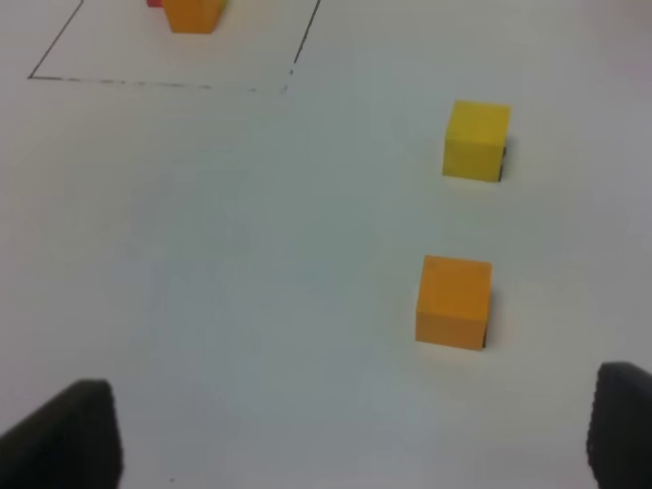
As the camera sees it, are both 'the gripper isn't left of the orange cube at pixel (455, 302)' and 'the orange cube at pixel (455, 302) isn't right of the gripper' true?
no
As the wrist camera sees it, which direction, right or left, takes the gripper away from contact with the orange cube at pixel (455, 302)?
left
